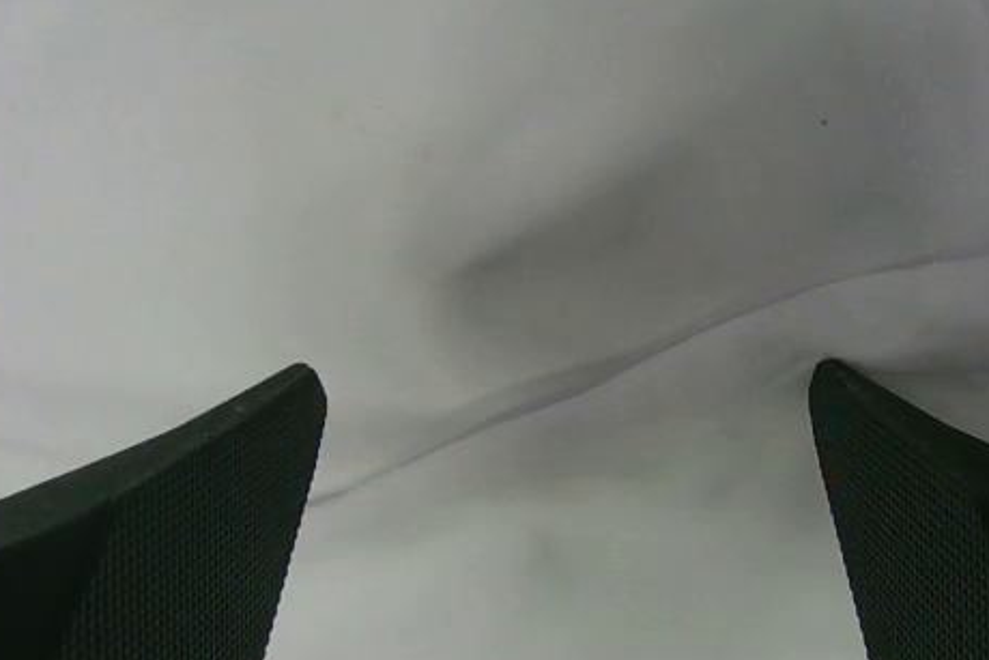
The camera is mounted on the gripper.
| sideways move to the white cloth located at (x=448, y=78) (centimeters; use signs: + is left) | 2.1 |
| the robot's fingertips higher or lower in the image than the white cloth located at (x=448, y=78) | lower |
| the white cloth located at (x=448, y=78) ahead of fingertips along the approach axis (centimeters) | 4.8 |
